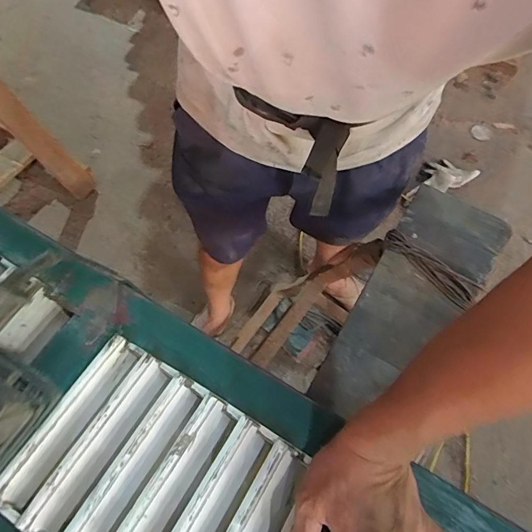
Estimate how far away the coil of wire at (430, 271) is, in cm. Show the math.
Opposite edges: (383, 239), (473, 300)
True size ≈ 15.2 cm
Size in pixels = sqrt((473 - 383)^2 + (300 - 239)^2) = 109 px
Focal length ≈ 410 px
Distance = focal length * true size / size in pixels = 410 * 15.2 / 109 = 57.2 cm
